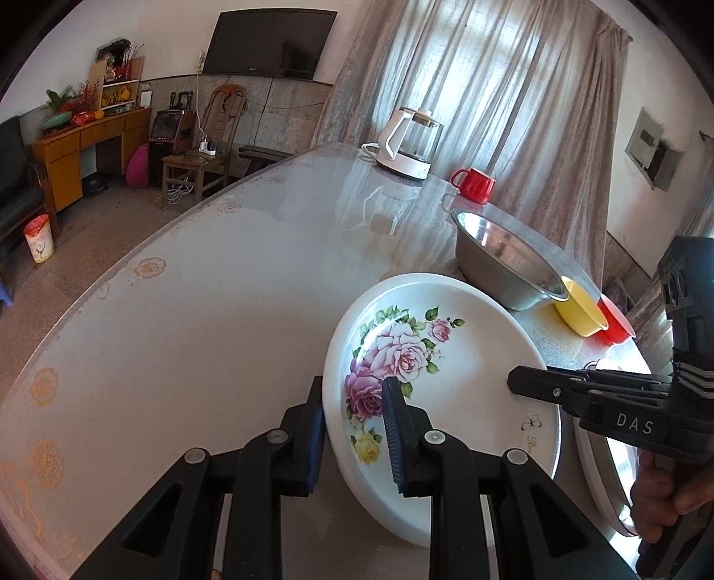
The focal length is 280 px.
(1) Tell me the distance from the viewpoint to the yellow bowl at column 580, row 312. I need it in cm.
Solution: The distance between the lens and the yellow bowl at column 580, row 312 is 28.5 cm.
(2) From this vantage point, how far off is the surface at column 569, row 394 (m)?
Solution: In camera coordinates, the surface at column 569, row 394 has a depth of 0.106 m.
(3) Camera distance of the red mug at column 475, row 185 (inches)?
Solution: In camera coordinates, the red mug at column 475, row 185 has a depth of 25.0 in.
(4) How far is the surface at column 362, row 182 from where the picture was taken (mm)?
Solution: The surface at column 362, row 182 appears at a camera distance of 440 mm.
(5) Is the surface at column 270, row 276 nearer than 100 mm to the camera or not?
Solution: no
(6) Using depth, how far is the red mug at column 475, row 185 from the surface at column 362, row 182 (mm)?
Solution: The distance of the red mug at column 475, row 185 from the surface at column 362, row 182 is about 387 mm.
